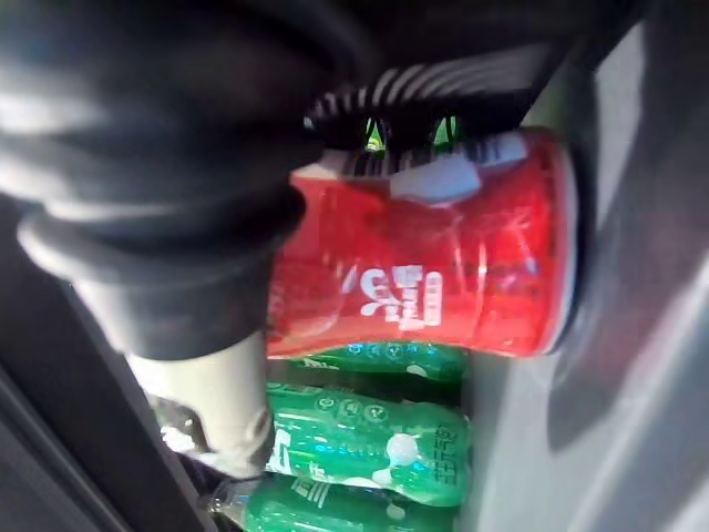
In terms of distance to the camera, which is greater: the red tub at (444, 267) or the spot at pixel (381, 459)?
The spot at pixel (381, 459)
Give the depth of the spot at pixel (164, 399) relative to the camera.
72 millimeters
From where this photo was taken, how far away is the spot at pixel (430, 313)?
82 millimeters
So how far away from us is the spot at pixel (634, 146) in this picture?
61 millimeters
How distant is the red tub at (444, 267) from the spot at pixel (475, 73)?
40 millimeters
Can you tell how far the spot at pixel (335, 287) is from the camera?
81 millimeters
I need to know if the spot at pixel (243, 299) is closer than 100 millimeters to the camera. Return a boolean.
True
